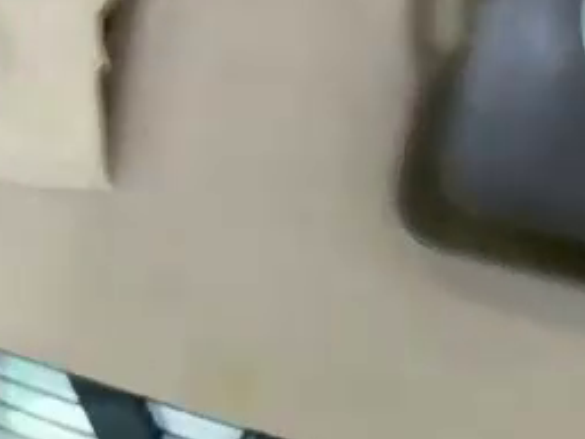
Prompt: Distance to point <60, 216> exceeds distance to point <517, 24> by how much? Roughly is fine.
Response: 0.12 m

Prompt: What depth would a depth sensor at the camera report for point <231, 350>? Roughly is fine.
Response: 0.52 m

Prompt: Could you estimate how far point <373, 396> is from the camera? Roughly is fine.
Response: 0.50 m

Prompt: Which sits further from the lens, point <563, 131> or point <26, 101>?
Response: point <26, 101>

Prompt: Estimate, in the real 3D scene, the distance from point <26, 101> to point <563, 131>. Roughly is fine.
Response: 0.32 m

